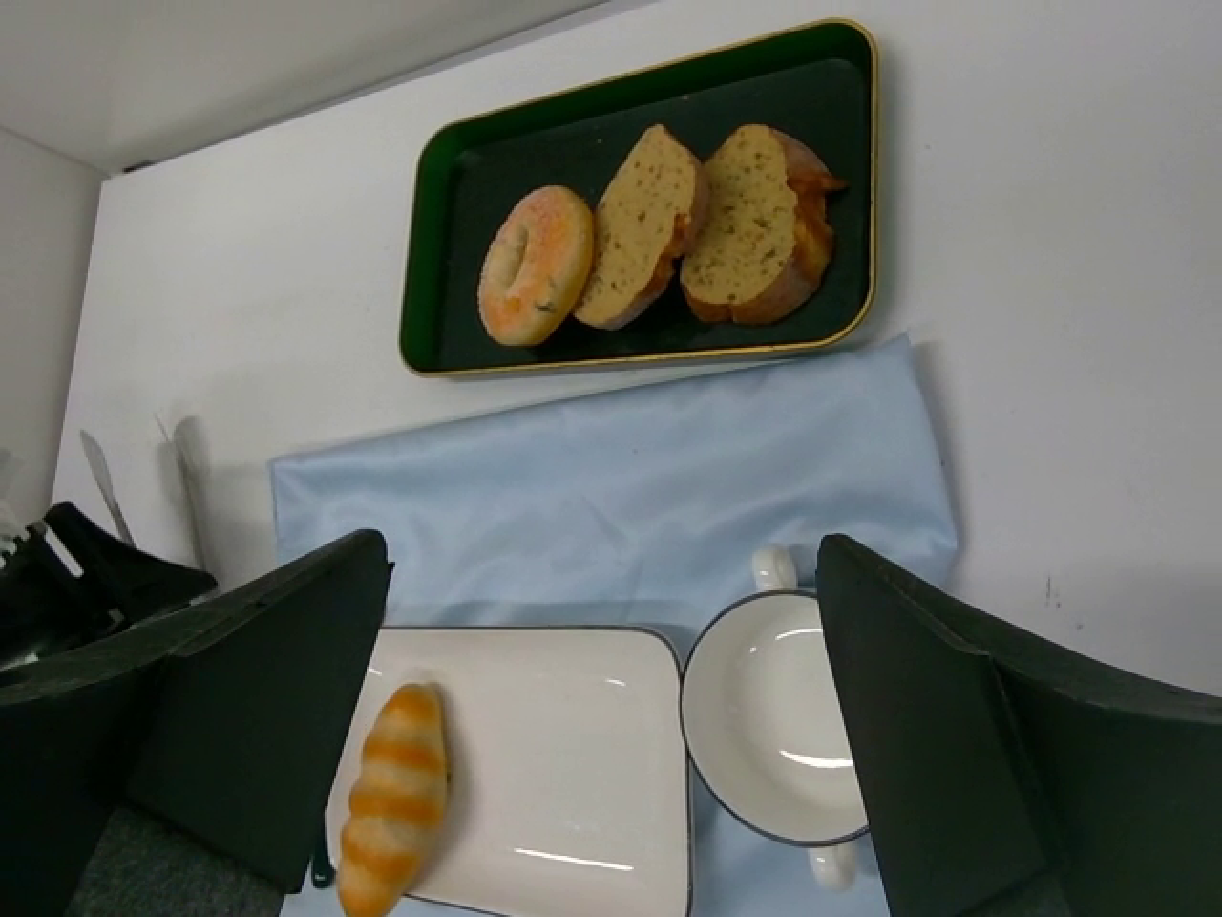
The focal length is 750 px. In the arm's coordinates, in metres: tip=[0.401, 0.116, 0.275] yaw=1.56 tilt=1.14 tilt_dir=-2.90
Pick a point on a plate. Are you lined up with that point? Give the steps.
Plate: pixel (554, 763)
Where the gripper would land if lowered straight down: (865, 585)
Offset right in the image ~ -0.171 m
Offset up in the image ~ -0.096 m
Image right, in the arm's axes = (cos(yaw), sin(yaw)) = (cos(1.56), sin(1.56)) = (0.011, 1.000)
Image up, in the arm's axes = (-sin(yaw), cos(yaw)) = (-1.000, 0.011)
Move = offset right * image right + offset up * image up = -0.171 * (0.011, 1.000) + (-0.096) * (-1.000, 0.011) = (0.094, -0.172) m
New position = tip + move = (0.401, 0.116) + (0.094, -0.172) = (0.495, -0.056) m
Length of the move = sqrt(0.094**2 + (-0.172)**2) = 0.196 m
Lined up (within 0.02 m)? 0.196 >= 0.02, so no
